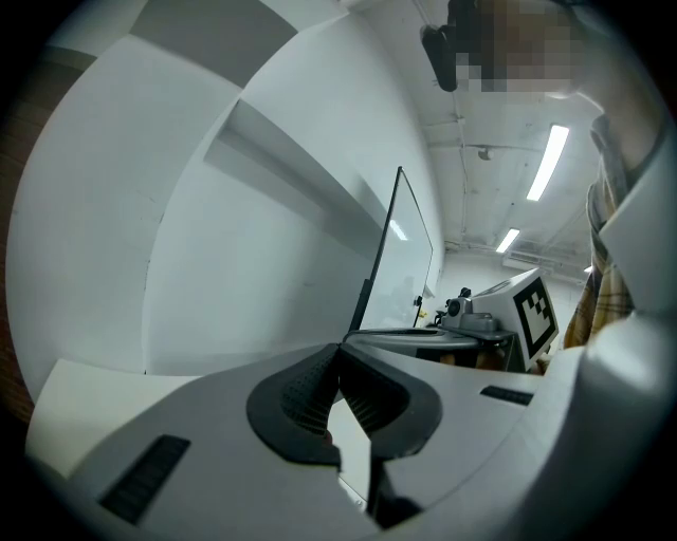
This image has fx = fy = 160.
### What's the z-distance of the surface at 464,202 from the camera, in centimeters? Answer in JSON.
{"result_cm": 210.7}

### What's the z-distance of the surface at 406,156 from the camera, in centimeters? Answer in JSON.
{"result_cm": 106.7}

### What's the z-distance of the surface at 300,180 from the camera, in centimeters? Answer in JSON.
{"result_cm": 59.1}

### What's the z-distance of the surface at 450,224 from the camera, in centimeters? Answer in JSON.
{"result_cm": 281.4}

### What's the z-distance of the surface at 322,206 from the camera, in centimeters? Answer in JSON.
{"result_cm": 70.2}

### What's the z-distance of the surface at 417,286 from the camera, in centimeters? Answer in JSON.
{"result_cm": 115.0}

